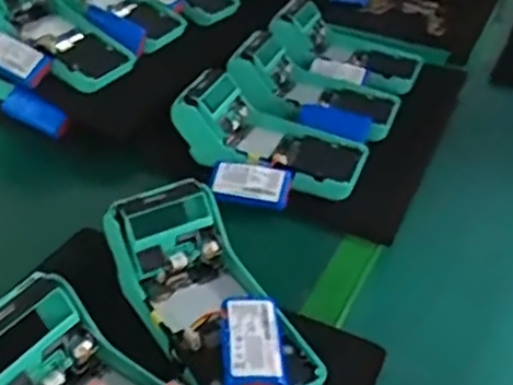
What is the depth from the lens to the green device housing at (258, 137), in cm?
61.8
